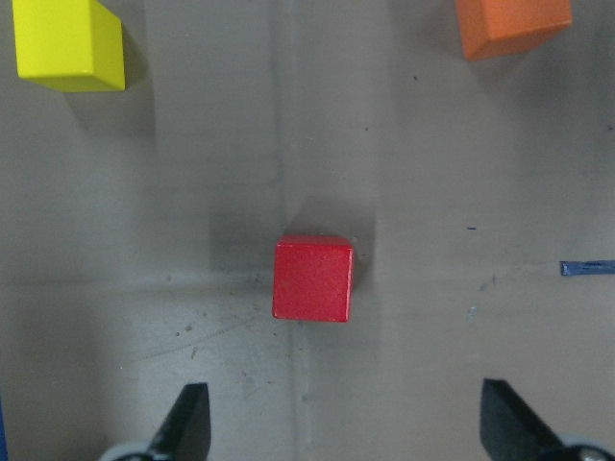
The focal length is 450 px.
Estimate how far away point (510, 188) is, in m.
0.317
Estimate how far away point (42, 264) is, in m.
0.337
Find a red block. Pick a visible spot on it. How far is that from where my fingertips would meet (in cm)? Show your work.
Where the fingertips would meet: at (342, 391), depth ≈ 16.0 cm
Red block: at (312, 274), depth ≈ 28.0 cm
Forward = object depth − fingertip depth = 28.0 − 16.0 = 12.0 cm
Right of the fingertips ≈ -1.0 cm
Down from the fingertips ≈ -3.0 cm
Straight-line distance = √(forward² + right² + down²) = √(12.0² + (-1.0)² + (-3.0)²) = 12.4 cm
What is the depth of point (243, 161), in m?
0.323
